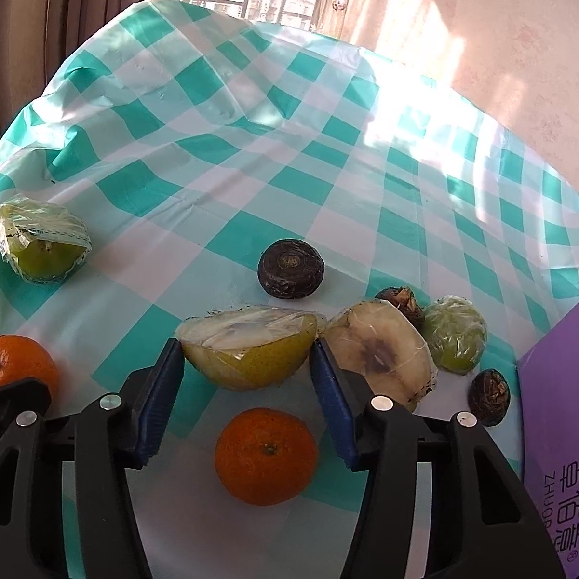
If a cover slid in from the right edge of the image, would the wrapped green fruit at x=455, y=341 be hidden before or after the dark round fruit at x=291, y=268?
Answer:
before
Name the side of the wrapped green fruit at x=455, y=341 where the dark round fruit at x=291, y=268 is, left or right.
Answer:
left
